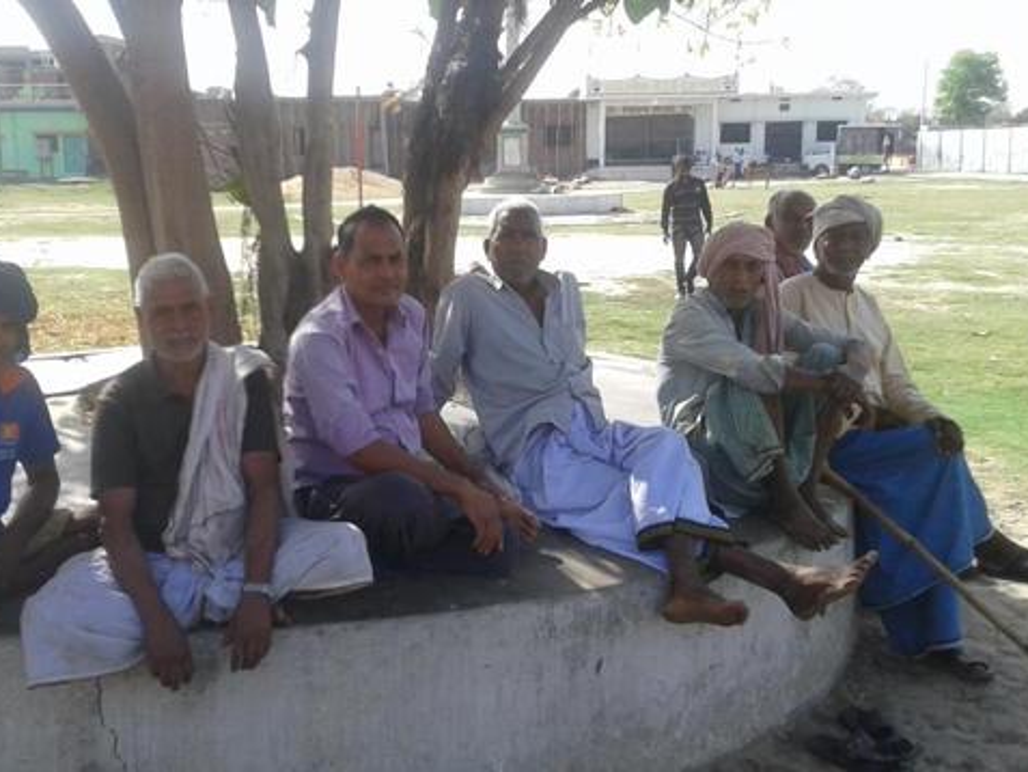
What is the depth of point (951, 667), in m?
4.14
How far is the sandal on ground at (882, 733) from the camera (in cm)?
365.9
